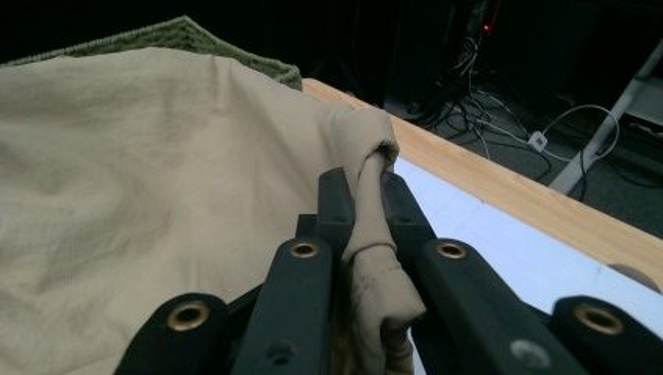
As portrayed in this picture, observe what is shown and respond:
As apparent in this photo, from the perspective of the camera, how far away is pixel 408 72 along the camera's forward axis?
4.894ft

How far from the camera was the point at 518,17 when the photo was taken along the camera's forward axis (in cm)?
151.7

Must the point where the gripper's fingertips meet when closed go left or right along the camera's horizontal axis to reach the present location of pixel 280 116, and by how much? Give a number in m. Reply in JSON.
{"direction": "left", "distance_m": 0.035}

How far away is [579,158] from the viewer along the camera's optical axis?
4.714 ft

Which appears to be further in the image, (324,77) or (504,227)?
(324,77)

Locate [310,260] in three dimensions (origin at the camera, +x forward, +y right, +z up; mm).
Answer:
(69, -4, -15)

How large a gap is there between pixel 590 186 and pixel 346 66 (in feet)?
3.672

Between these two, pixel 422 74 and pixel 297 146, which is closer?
pixel 297 146

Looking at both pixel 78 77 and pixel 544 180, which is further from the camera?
pixel 544 180

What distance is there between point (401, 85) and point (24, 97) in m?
1.468

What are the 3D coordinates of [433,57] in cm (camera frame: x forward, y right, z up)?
(145.8, 44.3, 56.1)

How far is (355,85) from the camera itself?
58.72 inches

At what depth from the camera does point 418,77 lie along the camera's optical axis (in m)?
1.521

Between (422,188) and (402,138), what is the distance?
0.123 m

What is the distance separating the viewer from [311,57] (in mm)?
1477

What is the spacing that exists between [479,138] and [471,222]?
4.396 ft

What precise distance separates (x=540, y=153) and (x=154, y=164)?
5.379ft

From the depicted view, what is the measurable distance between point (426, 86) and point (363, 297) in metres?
1.621

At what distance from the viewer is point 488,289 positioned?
0.061 m

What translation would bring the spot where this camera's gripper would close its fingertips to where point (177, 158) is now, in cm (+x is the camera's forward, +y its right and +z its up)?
(9.9, -10.4, 2.4)

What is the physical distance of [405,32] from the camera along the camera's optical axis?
1327 mm

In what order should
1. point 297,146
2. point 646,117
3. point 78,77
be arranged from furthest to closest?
1. point 646,117
2. point 78,77
3. point 297,146

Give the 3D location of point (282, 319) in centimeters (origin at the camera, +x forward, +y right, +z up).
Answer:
(5.5, -0.8, -2.1)

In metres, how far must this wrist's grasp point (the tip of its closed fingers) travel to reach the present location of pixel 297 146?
0.066

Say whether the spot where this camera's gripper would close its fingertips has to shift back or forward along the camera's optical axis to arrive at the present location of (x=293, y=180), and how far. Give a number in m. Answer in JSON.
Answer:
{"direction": "forward", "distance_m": 0.062}

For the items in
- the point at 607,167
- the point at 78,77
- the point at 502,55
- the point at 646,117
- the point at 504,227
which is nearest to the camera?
the point at 78,77

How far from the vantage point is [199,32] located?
474 millimetres
